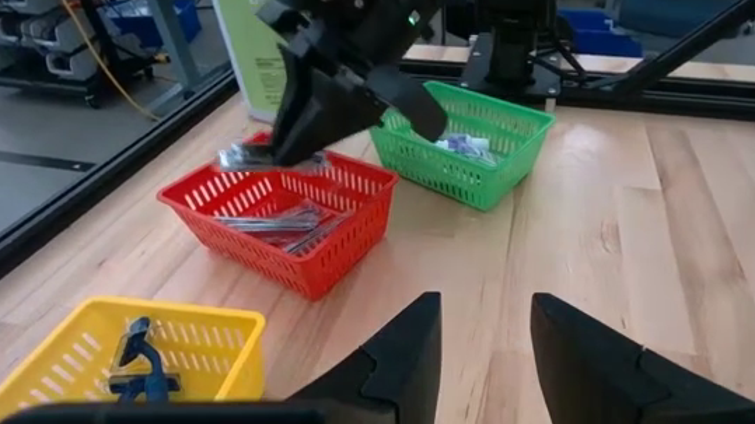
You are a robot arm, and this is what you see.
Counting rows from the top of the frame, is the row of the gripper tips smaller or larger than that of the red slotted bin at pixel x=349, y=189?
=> The row number is larger for the gripper tips.
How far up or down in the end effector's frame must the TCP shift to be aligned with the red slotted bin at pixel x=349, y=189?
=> In gripper coordinates, the vertical correction needed to align with the red slotted bin at pixel x=349, y=189 is 0.038 m down.
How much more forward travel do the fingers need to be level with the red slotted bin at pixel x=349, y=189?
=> Depth-wise, along the approach, the red slotted bin at pixel x=349, y=189 lies in front of the fingers by 0.280 m.
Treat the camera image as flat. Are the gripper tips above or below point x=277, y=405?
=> The gripper tips appear above point x=277, y=405 in the camera image.
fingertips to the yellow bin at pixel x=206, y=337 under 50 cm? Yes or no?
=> Yes.
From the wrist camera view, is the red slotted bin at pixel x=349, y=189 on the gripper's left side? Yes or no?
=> Yes.
